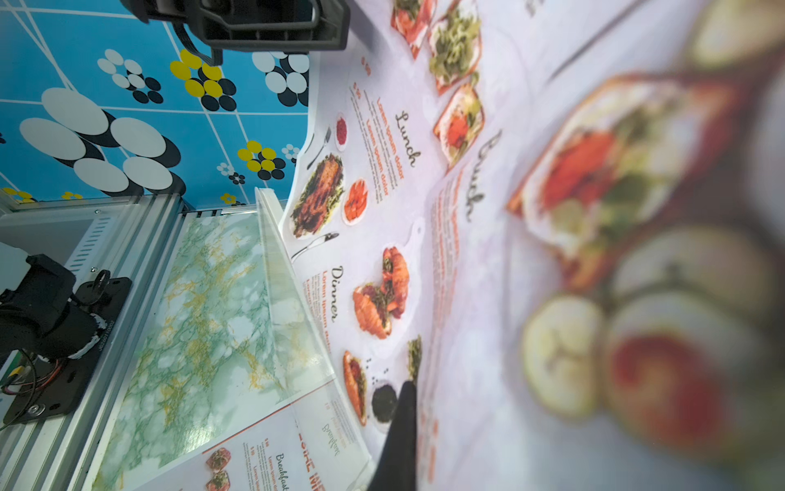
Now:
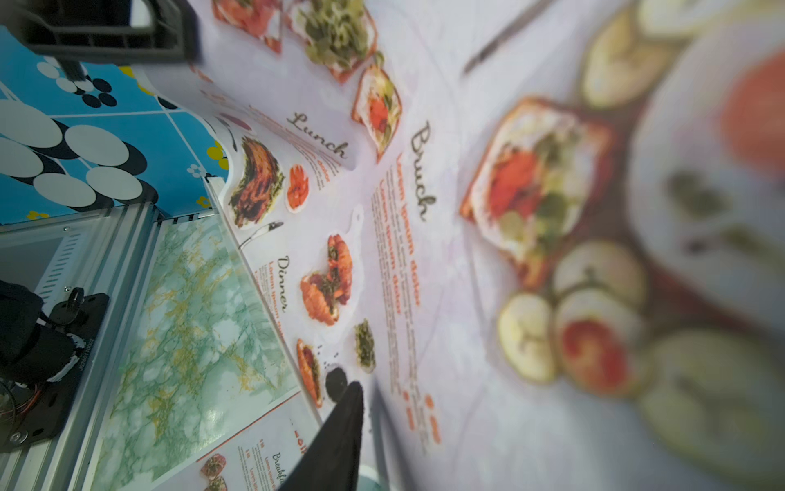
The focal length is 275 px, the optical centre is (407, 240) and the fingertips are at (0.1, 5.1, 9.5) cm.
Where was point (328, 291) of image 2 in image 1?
[381, 303]
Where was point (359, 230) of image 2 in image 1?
[420, 243]
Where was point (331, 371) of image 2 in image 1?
[379, 387]
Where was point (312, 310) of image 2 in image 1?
[363, 322]
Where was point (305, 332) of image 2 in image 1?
[354, 344]
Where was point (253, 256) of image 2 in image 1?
[306, 265]
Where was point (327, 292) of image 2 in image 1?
[380, 304]
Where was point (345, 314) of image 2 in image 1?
[398, 328]
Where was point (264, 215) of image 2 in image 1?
[322, 226]
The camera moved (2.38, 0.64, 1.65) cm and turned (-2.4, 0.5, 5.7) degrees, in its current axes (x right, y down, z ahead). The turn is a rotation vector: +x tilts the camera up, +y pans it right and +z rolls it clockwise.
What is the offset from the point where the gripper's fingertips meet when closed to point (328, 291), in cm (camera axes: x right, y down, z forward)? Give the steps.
In image 1: (381, 303)
Lens distortion: small
Without the rotation = (381, 303) rotated by (2.4, -0.5, -5.7) degrees = (385, 293)
Parallax in x = 385 - 328 = 57 px
Pixels from centre = 385 - 407 = -22 px
Depth = (focal length * move right - pixels from centre * move ahead) / parallax = (275 * 2.38 - (-22) * 1.65) / 57 = (654.5 - (-36.3)) / 57 = 690.8 / 57 = 12.1 cm
Right of the camera = (x - centre x) * depth / focal length = (328 - 407) * 12.1 / 275 = -3.5 cm
Down from the camera = (y - centre y) * depth / focal length = (291 - 240) * 12.1 / 275 = 2.2 cm
Offset = (right, down, depth) - fingertips = (-3.5, 2.2, 12.1) - (0.1, 5.1, 9.5) = (-3.6, -2.9, 2.6) cm
Between the fingers? no
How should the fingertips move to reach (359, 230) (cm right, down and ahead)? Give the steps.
In image 1: (420, 243)
Lens distortion: small
Without the rotation = (420, 243) rotated by (2.4, -0.5, -5.7) degrees = (417, 230)
Parallax in x = 417 - 359 = 58 px
Pixels from centre = 417 - 407 = 10 px
Depth = (focal length * move right - pixels from centre * move ahead) / parallax = (275 * 2.38 - 10 * 1.65) / 58 = (654.5 - 16.5) / 58 = 638 / 58 = 11.0 cm
Right of the camera = (x - centre x) * depth / focal length = (359 - 407) * 11.0 / 275 = -1.9 cm
Down from the camera = (y - centre y) * depth / focal length = (230 - 240) * 11.0 / 275 = -0.4 cm
Offset = (right, down, depth) - fingertips = (-1.9, -0.4, 11.0) - (0.1, 5.1, 9.5) = (-2.0, -5.5, 1.5) cm
Between the fingers? no
